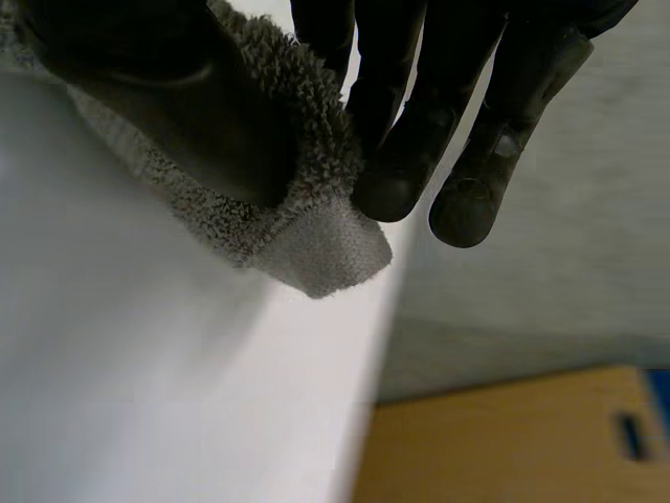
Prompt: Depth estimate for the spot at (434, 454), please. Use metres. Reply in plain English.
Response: The spot at (434, 454) is at a depth of 0.901 metres.

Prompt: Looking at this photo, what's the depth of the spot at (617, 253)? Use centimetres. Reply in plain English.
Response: The distance from the camera to the spot at (617, 253) is 68.5 centimetres.

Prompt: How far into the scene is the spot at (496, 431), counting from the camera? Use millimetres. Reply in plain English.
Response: The spot at (496, 431) appears at a camera distance of 873 millimetres.

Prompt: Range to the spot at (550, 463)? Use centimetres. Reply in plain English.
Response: In camera coordinates, the spot at (550, 463) has a depth of 78.2 centimetres.

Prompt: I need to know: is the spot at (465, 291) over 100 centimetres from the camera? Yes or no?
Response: No

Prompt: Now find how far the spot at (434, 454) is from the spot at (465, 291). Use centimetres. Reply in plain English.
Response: The segment joining the spot at (465, 291) and the spot at (434, 454) has a length of 37.6 centimetres.

